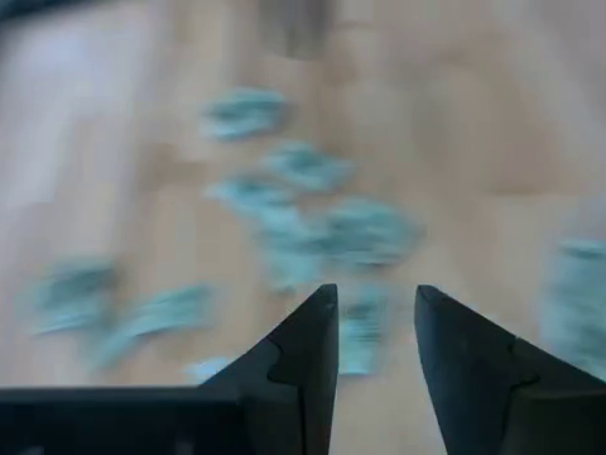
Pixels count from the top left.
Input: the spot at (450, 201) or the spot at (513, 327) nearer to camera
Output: The spot at (513, 327) is closer.
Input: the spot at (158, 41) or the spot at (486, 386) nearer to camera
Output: The spot at (486, 386) is closer.
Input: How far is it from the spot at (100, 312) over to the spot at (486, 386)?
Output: roughly 27.5 centimetres
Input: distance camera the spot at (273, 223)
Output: The spot at (273, 223) sits about 28.5 centimetres away.
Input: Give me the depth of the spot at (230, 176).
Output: About 32.3 centimetres.
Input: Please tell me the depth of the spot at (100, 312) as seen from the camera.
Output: Roughly 28.2 centimetres.
